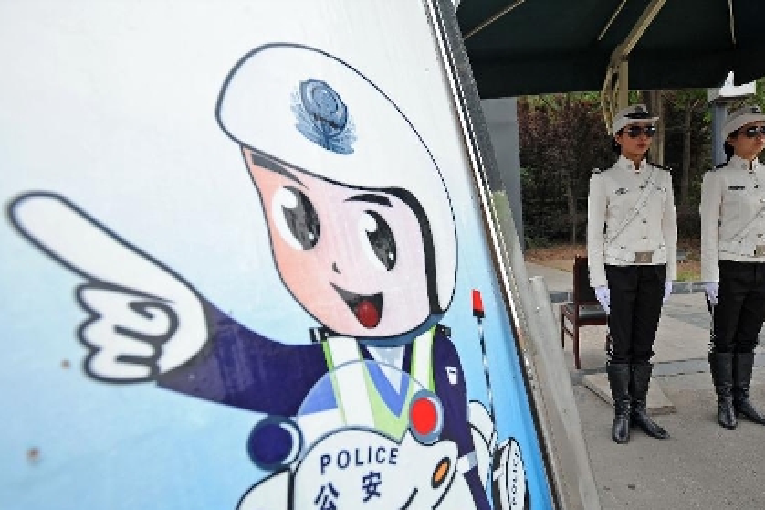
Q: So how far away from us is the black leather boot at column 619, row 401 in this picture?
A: Around 3.83 m.
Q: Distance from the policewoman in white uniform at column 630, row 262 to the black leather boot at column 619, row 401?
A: Around 0.77 m.
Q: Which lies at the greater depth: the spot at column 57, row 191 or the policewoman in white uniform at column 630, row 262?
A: The policewoman in white uniform at column 630, row 262.
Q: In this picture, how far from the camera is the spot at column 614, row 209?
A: Around 3.58 m.
